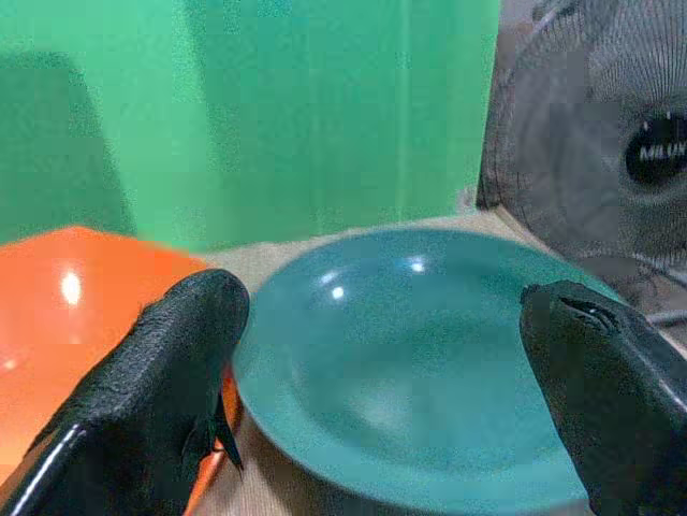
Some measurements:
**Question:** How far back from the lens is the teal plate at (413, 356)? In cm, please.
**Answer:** About 25 centimeters

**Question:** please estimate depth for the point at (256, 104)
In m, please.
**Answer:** About 0.35 meters

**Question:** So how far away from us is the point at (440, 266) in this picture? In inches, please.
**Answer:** About 12 inches

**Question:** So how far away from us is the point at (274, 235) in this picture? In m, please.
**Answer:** About 0.41 meters

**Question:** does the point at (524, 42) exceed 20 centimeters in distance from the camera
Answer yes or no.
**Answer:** Yes

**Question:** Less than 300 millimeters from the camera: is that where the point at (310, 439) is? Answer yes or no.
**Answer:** Yes

